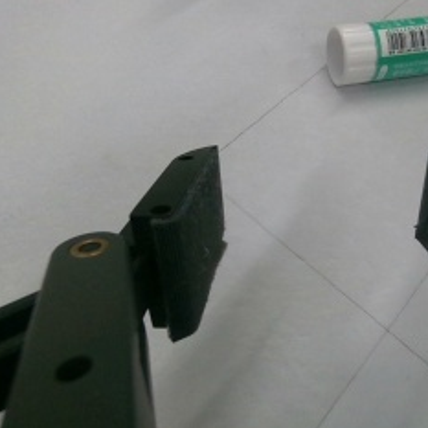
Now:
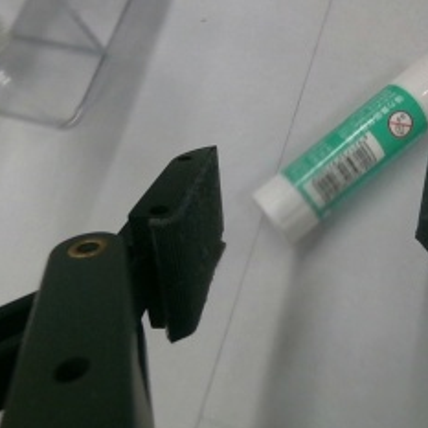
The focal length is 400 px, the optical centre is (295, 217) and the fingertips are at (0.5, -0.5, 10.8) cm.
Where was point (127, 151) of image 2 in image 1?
out of view
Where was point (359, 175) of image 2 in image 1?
[423, 48]
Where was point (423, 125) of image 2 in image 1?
out of view
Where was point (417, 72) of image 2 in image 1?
out of view
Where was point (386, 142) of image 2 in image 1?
out of view
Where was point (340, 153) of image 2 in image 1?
[417, 25]
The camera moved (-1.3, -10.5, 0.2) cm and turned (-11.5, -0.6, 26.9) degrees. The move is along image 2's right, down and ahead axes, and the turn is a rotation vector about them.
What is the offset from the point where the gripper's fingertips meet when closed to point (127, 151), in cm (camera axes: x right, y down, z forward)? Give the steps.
In image 1: out of view, so can't triangulate
Depth by eye ≈ 18.3 cm
Right of the camera = (x - centre x) · depth / focal length = (127 - 295) · 18.3 / 400 = -7.7 cm
Down from the camera = (y - centre y) · depth / focal length = (151 - 217) · 18.3 / 400 = -3.0 cm
Offset = (right, down, depth) - fingertips = (-7.7, -3.0, 18.3) - (0.5, -0.5, 10.8) = (-8.2, -2.5, 7.5) cm
Between the fingers? no
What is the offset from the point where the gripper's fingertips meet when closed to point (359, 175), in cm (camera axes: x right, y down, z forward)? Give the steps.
In image 1: (423, 48)
Lens distortion: small
With the camera's turn undone = (423, 48) rotated by (11.5, 0.6, -26.9) degrees = (322, -103)
Parallax in y = -103 - 175 = -278 px
Pixels from centre = -103 - 217 = -320 px
Depth = (focal length · move down - pixels from centre · move ahead) / parallax = (400 · (-10.5) - (-320) · 0.2) / (-278) = (-4200 - (-64)) / (-278) = -4136 / (-278) = 14.9 cm
Right of the camera = (x - centre x) · depth / focal length = (359 - 295) · 14.9 / 400 = 2.4 cm
Down from the camera = (y - centre y) · depth / focal length = (175 - 217) · 14.9 / 400 = -1.6 cm
Offset = (right, down, depth) - fingertips = (2.4, -1.6, 14.9) - (0.5, -0.5, 10.8) = (1.9, -1.1, 4.1) cm
Between the fingers? no
